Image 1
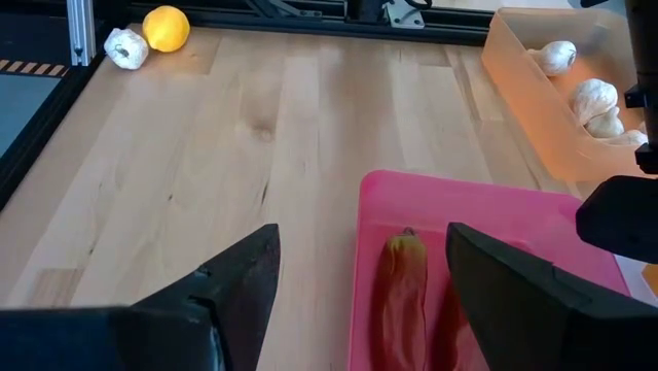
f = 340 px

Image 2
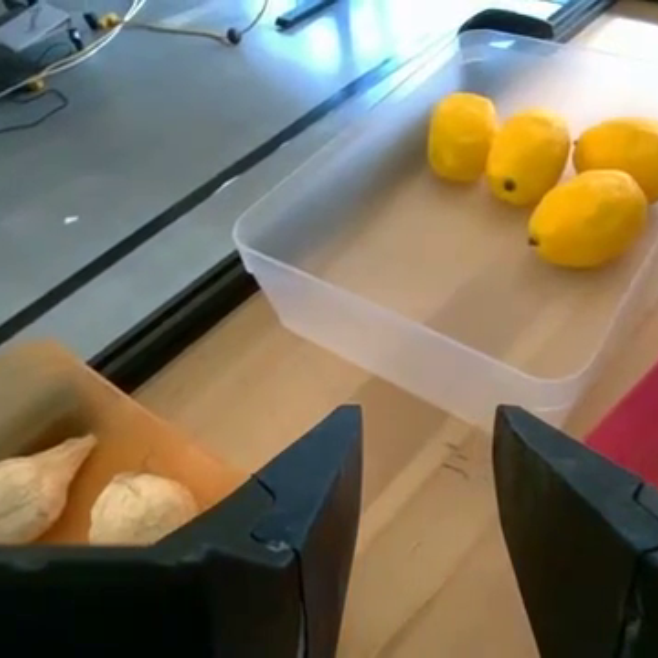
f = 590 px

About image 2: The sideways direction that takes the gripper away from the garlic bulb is right.
